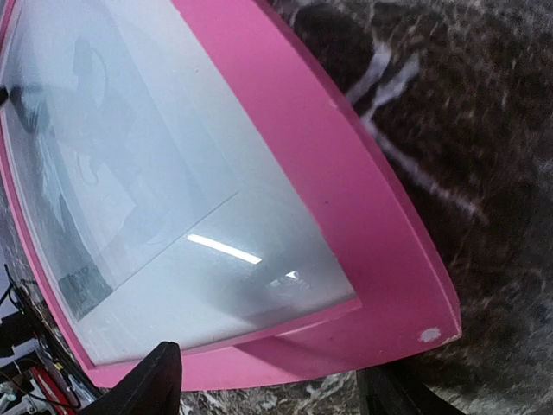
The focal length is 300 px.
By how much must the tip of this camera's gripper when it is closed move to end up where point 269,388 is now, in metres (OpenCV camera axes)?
(0.000, 0.035, 0.032)

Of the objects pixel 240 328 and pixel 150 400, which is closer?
pixel 150 400

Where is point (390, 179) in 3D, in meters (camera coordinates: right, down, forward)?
(0.030, -0.007, 0.068)

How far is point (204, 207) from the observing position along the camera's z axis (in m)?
0.11

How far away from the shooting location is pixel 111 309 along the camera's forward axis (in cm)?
18.2

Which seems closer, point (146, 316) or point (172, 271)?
point (172, 271)

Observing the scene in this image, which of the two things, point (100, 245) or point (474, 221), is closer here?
point (474, 221)

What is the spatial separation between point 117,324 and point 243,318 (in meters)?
0.12

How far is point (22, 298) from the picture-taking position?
434 millimetres

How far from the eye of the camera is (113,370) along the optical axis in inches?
7.69

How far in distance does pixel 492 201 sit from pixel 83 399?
61.6 cm

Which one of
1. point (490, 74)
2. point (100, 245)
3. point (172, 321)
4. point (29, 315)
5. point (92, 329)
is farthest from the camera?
point (29, 315)

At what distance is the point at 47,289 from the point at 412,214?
357 millimetres

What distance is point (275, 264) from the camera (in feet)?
0.33

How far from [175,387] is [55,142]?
18.8 cm

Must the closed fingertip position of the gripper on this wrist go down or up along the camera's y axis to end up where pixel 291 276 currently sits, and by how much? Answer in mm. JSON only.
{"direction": "up", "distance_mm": 29}

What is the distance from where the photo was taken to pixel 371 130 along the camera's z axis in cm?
7.8

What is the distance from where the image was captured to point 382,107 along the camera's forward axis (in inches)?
2.96

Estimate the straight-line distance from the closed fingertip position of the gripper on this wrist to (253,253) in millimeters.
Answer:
38

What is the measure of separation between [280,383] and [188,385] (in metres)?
0.07

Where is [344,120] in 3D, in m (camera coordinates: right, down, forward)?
(0.018, -0.021, 0.066)

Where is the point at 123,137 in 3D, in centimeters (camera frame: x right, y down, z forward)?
(-6.9, -3.4, 12.7)

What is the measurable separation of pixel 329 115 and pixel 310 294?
58 millimetres

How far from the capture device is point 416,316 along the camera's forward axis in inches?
2.62

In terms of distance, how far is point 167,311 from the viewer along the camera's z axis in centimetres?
14.1

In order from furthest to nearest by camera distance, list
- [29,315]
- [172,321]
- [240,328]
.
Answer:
[29,315], [172,321], [240,328]

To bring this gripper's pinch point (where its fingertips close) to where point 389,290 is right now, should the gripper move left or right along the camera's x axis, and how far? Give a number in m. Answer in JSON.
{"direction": "right", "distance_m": 0.030}
